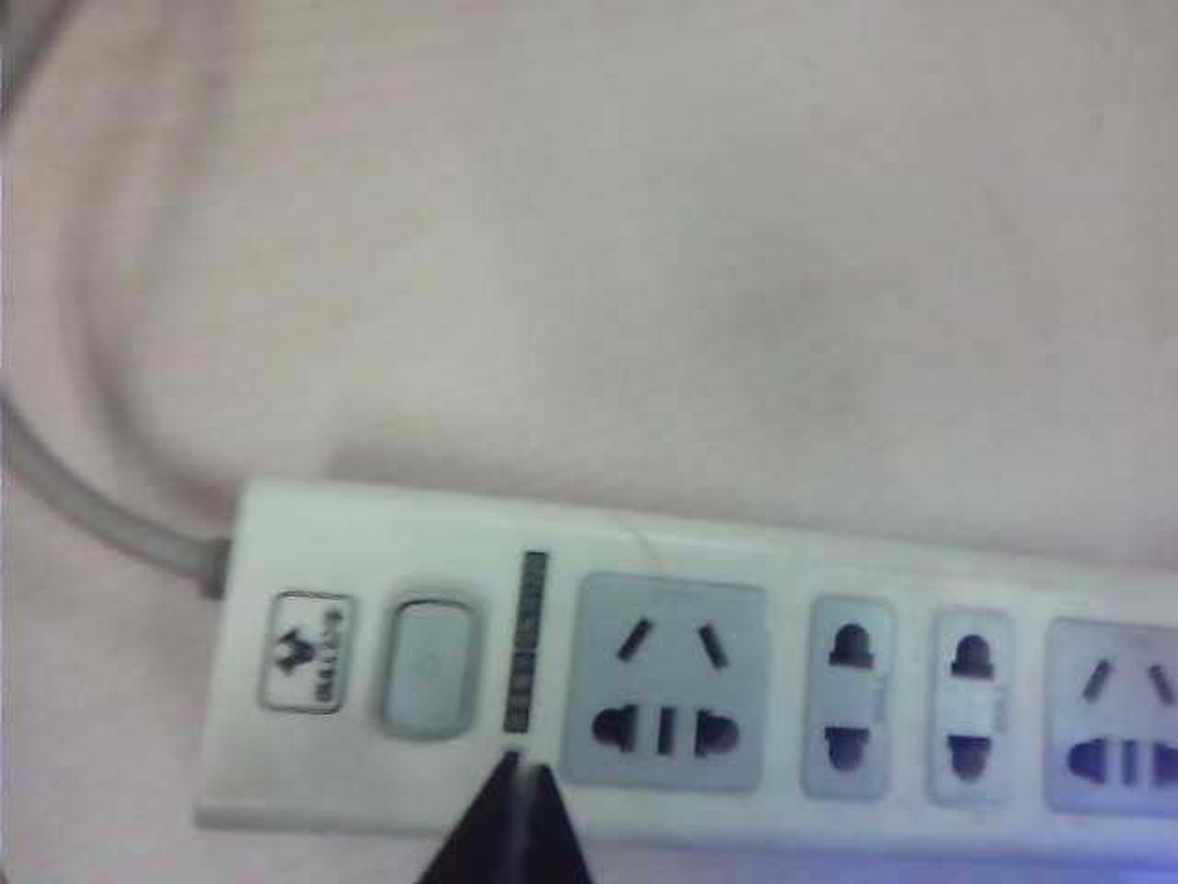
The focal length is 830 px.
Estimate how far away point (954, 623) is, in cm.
15.2
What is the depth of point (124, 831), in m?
0.157
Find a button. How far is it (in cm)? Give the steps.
Position in the image: (431, 663)
Endpoints: (429, 601), (429, 737)
Span in the image = 737 - 601 = 136 px
Physical span ≈ 2.1 cm
Distance = focal length · physical span / span in the image = 830 · 2.1 / 136 = 12.8 cm
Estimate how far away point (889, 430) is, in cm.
19.3
